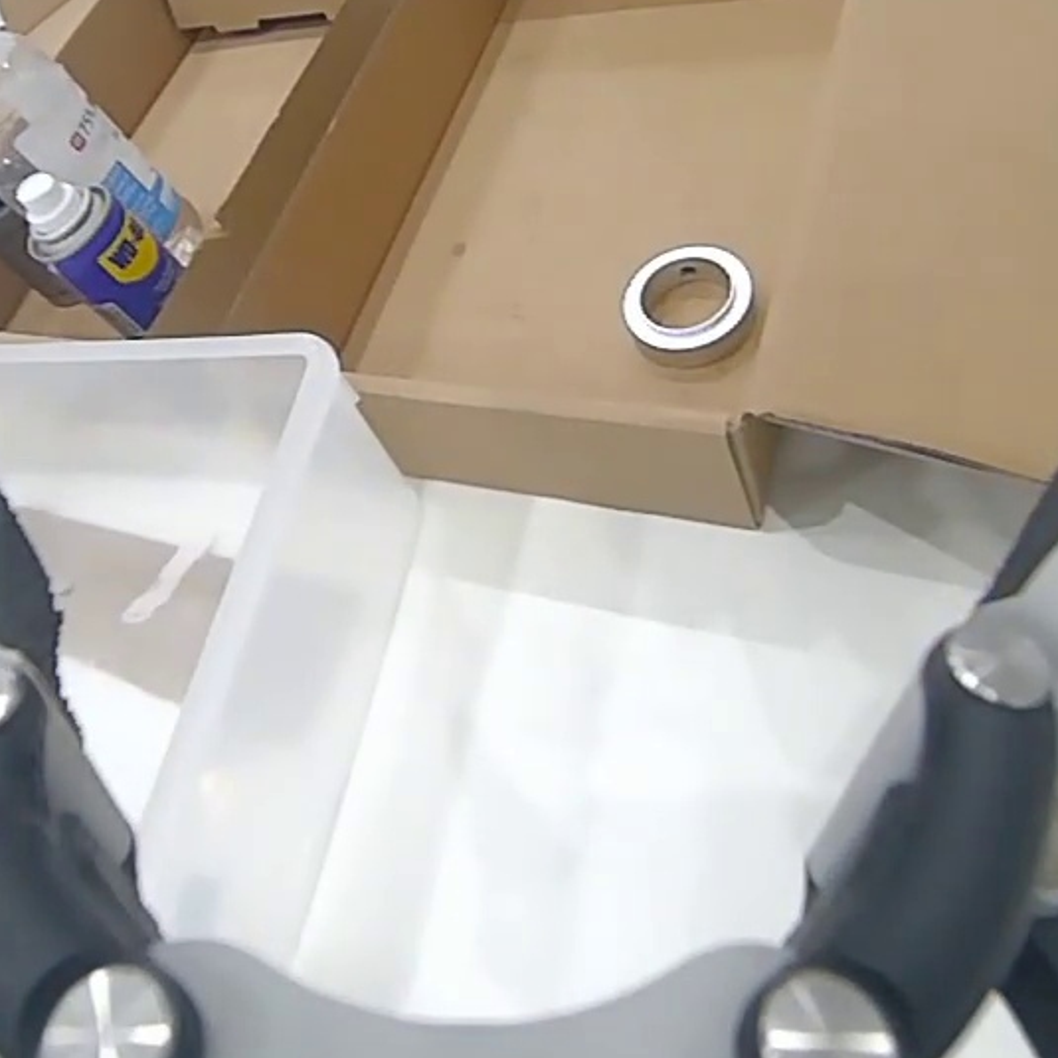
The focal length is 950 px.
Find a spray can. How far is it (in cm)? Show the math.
Location: (82, 232)
Edges: (24, 180), (163, 304)
Size in pixels = sqrt((163 - 24)^2 + (304 - 180)^2) = 186 px
True size: about 7.7 cm
Distance from the camera = focal length * true size / size in pixels = 950 * 7.7 / 186 = 39.3 cm
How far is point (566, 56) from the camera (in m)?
0.491
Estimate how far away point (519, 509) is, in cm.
36.0
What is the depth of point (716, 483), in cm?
30.1
